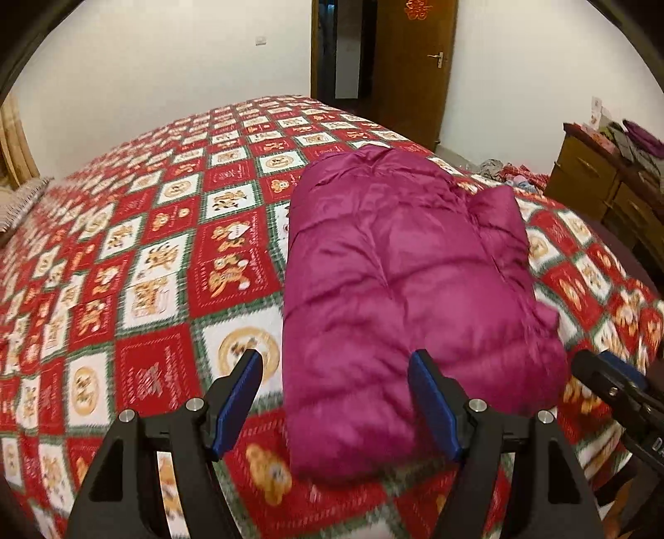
Less than 0.3 m from the camera: is that where point [135, 392] is? True or false?
true
Not the pixel distance, the real one: how far is point [376, 394] from point [296, 415]?
0.043 m
What's the distance from my viewpoint to point [275, 471]?
Somewhere near 0.130 m.
Guess how far point [463, 119] is from the lens.
About 1.562 m.
